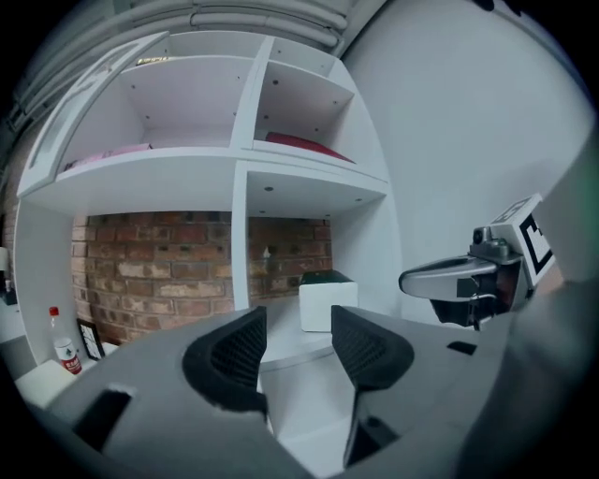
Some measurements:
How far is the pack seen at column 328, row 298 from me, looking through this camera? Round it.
About 19 cm.
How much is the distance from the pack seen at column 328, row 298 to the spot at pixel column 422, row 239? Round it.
That's roughly 21 cm.
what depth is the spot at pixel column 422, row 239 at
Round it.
Estimated at 22 cm.
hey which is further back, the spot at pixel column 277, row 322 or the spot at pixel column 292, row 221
Farther: the spot at pixel column 292, row 221
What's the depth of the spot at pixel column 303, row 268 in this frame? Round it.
The camera is 50 cm from the spot at pixel column 303, row 268.
